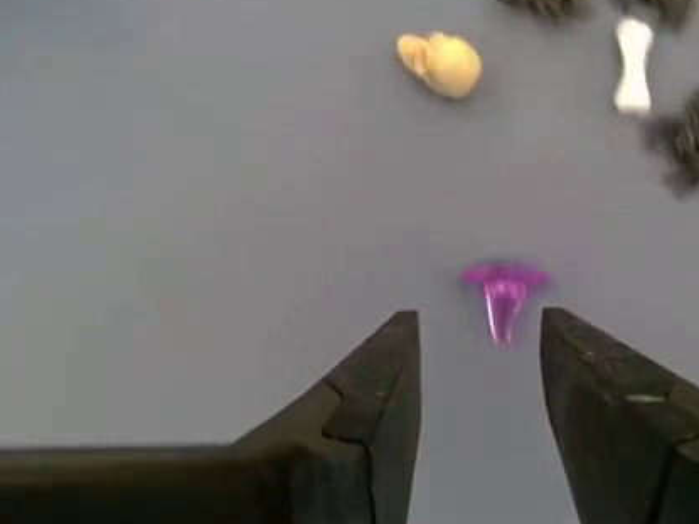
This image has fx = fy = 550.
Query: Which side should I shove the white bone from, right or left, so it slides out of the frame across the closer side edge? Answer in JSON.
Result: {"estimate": "left"}
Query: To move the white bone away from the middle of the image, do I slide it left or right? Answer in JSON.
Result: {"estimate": "right"}
